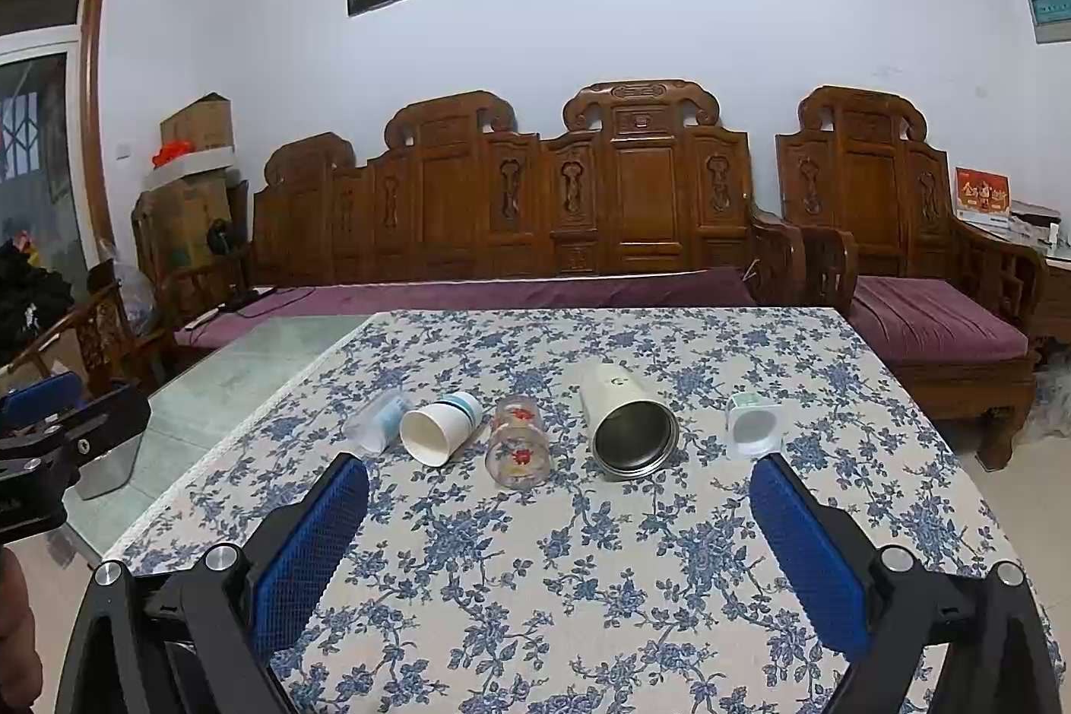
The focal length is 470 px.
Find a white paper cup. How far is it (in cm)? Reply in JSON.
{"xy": [437, 428], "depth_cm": 49.0}
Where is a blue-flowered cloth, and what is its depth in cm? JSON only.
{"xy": [571, 638], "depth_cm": 29.7}
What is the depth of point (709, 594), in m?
0.321
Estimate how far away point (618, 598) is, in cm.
33.0
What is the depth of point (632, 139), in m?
1.461
